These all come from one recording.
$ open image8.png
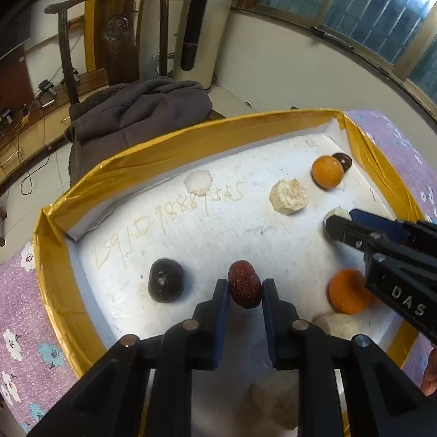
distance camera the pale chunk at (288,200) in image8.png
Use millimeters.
155 millimeters

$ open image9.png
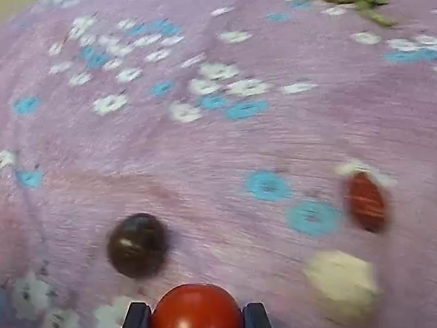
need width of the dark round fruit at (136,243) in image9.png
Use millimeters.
26 millimeters

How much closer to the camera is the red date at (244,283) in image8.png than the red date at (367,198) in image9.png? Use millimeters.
36 millimeters

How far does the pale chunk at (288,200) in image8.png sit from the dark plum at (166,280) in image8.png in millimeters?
104 millimeters

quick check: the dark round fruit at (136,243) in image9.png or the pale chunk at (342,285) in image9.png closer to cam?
the pale chunk

